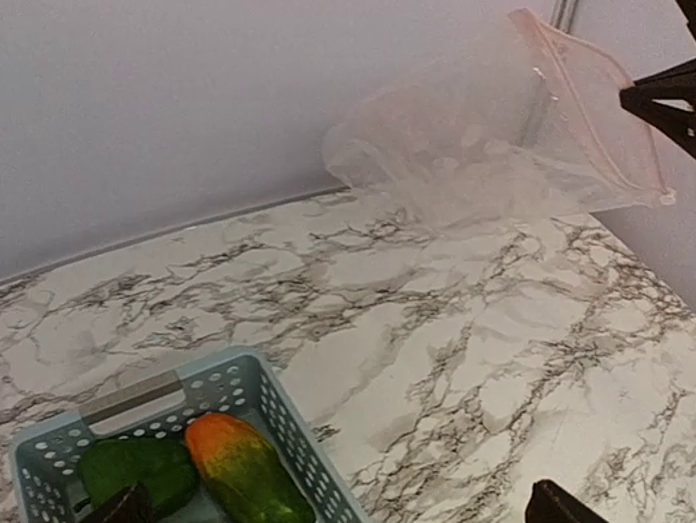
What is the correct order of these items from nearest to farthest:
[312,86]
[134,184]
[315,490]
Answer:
[315,490] < [134,184] < [312,86]

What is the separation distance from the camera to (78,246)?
1.665 feet

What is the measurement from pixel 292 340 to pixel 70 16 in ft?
1.33

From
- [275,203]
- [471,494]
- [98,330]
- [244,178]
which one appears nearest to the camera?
[471,494]

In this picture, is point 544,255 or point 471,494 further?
point 544,255

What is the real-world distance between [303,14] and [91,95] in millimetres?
256

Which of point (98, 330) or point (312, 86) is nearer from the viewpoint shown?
point (98, 330)

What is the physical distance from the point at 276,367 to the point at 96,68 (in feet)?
1.19

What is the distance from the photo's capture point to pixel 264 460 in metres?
0.29

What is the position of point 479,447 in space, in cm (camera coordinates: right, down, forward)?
(12.1, 16.8, 37.5)

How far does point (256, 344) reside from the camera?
1.429 feet

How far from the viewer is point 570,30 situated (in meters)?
0.65

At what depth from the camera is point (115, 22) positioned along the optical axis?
37.3 centimetres

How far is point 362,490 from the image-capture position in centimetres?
33.8

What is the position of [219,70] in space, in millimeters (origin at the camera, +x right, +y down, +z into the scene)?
(-145, -220, 471)

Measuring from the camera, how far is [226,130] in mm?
525

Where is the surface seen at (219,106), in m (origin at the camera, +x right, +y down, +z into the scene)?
(-0.151, -0.186, 0.500)

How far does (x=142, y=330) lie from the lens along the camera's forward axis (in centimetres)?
43.0

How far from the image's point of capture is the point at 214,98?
490 millimetres

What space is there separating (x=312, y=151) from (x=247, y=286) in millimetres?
224

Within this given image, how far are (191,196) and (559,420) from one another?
0.51 m

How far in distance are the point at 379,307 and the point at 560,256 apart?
0.29 metres

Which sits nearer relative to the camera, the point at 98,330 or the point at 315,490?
the point at 315,490
